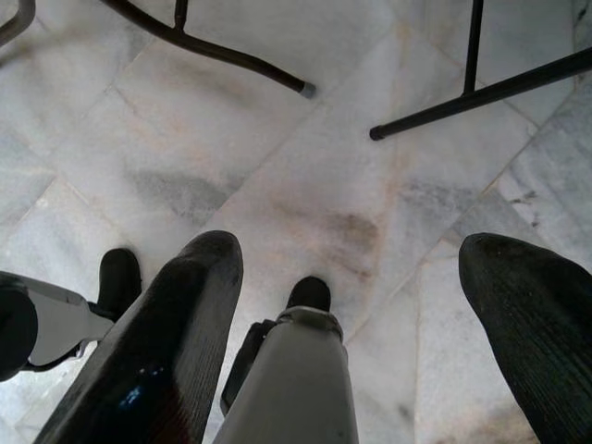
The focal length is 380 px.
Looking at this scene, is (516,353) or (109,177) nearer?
(516,353)

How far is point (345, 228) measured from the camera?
25.38 inches

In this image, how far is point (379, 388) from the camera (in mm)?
620

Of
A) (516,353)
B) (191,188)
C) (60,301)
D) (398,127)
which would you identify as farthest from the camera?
(191,188)

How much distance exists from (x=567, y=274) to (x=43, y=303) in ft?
1.51

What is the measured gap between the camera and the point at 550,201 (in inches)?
24.88

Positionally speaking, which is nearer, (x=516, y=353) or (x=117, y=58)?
(x=516, y=353)

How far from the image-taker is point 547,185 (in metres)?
0.64

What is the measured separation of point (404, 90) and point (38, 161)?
2.250ft

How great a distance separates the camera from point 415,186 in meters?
0.65

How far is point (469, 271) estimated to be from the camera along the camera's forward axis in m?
0.10

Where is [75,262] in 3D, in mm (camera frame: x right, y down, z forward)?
(-399, 75, 672)

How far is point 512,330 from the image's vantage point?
76mm

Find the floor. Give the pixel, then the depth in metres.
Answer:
(305,176), 0.658 metres

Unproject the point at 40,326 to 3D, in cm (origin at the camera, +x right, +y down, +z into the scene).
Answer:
(-26.7, 11.0, 38.9)

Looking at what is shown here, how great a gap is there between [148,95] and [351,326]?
554 mm

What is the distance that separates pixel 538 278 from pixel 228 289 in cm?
6.3

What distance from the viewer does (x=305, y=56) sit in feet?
2.23
